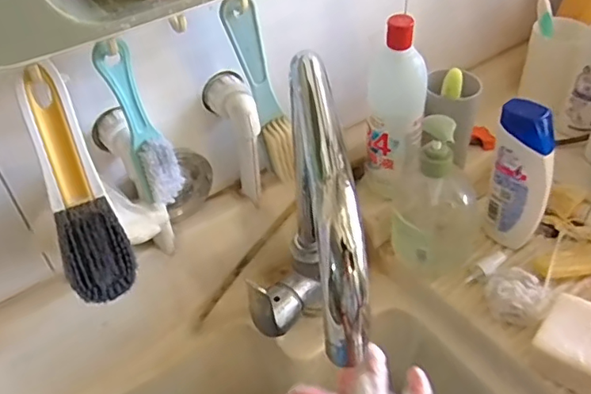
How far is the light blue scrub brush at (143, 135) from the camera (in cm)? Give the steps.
Edges: (105, 40), (170, 204)
True size across the view ~ 14.2 cm
Size in the image = sqrt((170 - 105)**2 + (204 - 40)**2) = 176 px
Focal length ~ 540 px
Depth = focal length * true size / size in the image = 540 * 14.2 / 176 = 43.6 cm
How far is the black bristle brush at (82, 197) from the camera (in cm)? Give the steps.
Edges: (32, 64), (112, 301)
True size across the view ~ 18.1 cm
Size in the image = sqrt((112 - 32)**2 + (301 - 64)**2) = 250 px
Depth = focal length * true size / size in the image = 540 * 18.1 / 250 = 39.1 cm
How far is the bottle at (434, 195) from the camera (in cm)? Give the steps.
Edges: (455, 124), (405, 266)
True size across the view ~ 15.1 cm
Size in the image = sqrt((455 - 405)**2 + (266 - 124)**2) = 151 px
Depth = focal length * true size / size in the image = 540 * 15.1 / 151 = 54.0 cm
